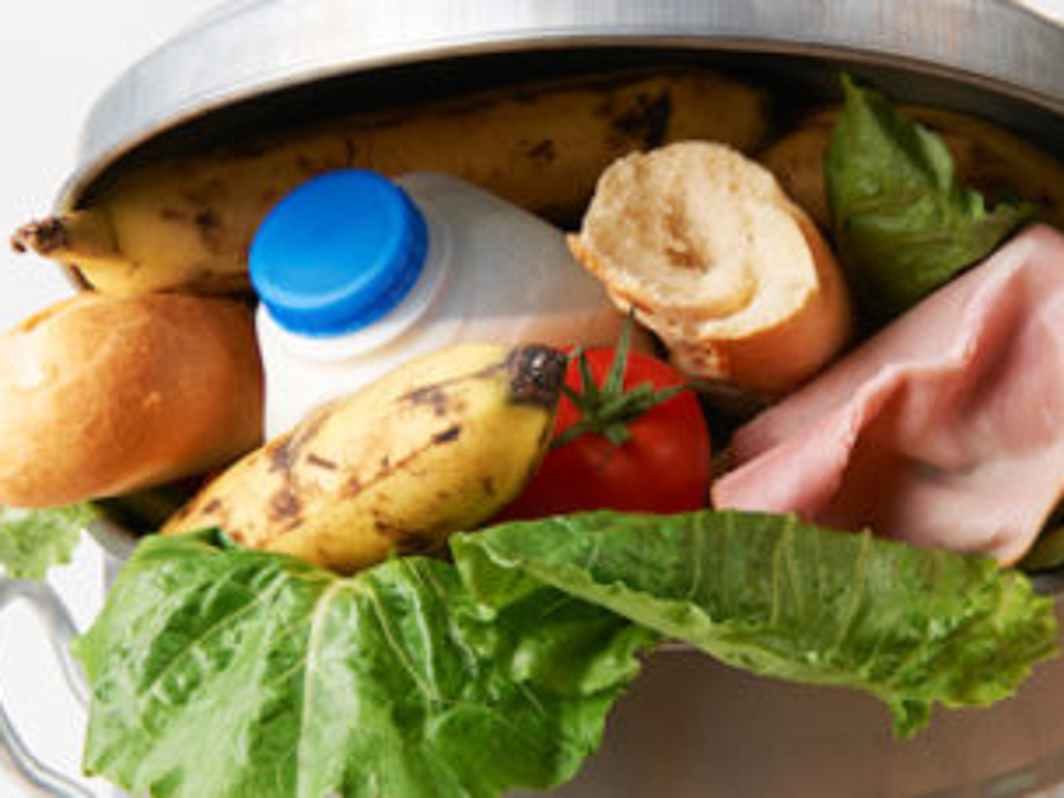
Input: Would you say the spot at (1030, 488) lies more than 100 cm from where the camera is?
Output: no
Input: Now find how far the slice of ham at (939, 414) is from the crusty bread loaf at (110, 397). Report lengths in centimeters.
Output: It's about 18.5 cm.
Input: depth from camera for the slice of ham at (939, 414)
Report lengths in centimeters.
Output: I'd estimate 54.1 cm.
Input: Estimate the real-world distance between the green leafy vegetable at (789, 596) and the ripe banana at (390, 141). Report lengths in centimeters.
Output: About 19.2 cm, straight-line.
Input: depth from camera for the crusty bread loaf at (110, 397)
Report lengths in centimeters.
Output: I'd say 55.3 cm.
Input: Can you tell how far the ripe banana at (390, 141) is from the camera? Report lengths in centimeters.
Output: About 61.9 cm.
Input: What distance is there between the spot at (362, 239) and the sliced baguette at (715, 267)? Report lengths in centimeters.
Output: About 7.9 cm.
